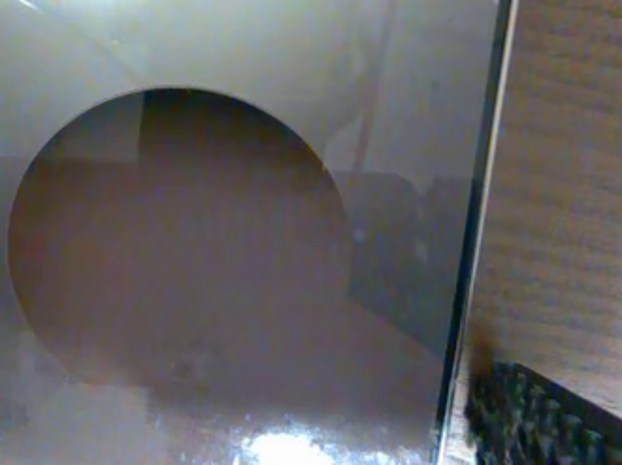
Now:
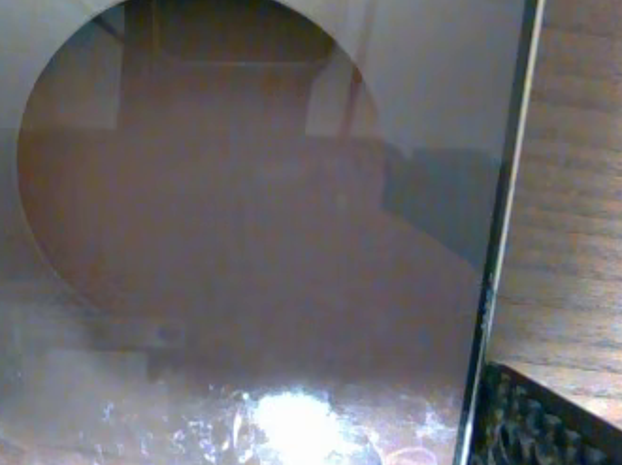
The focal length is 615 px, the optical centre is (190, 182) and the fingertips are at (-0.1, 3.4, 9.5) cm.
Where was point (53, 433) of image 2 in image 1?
[38, 462]
